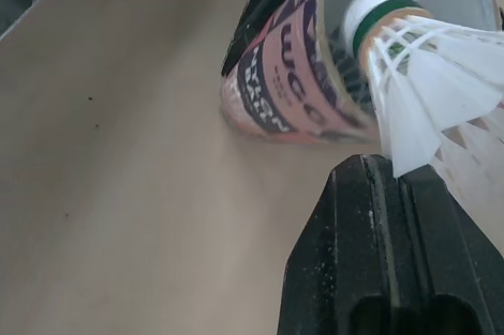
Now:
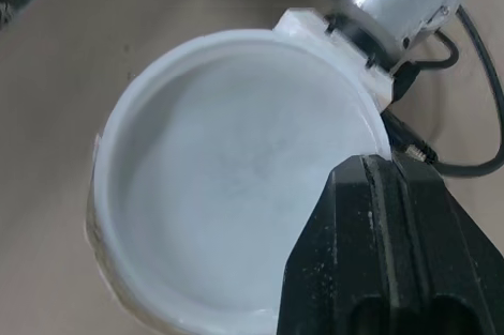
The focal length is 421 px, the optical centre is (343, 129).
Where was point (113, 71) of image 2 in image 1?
[77, 163]
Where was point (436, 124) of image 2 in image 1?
hidden
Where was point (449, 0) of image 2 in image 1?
moved
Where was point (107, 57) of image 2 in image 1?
[69, 148]
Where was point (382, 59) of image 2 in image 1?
moved
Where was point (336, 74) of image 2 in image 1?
moved
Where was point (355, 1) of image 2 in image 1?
moved
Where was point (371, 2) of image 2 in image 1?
moved
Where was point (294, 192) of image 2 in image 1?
hidden
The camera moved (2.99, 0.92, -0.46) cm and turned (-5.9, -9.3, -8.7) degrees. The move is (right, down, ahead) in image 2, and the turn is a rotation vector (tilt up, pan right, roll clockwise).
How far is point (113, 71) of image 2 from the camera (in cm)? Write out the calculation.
Same point in image 1: (77, 163)
Lens distortion: small
With the camera's turn undone = (77, 163) rotated by (5.9, 9.3, 8.7) degrees = (165, 86)
Shift in x = 165 - 113 = 52 px
Pixels from centre = 165 - 343 = -178 px
Depth = (focal length * move right - pixels from centre * move ahead) / shift = (421 * 2.99 - (-178) * (-0.46)) / 52 = (1258.79 - 81.88) / 52 = 1176.91 / 52 = 22.6 cm
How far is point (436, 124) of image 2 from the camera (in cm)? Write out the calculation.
Same point in image 1: hidden, so can't triangulate
Depth by eye ~ 28.6 cm
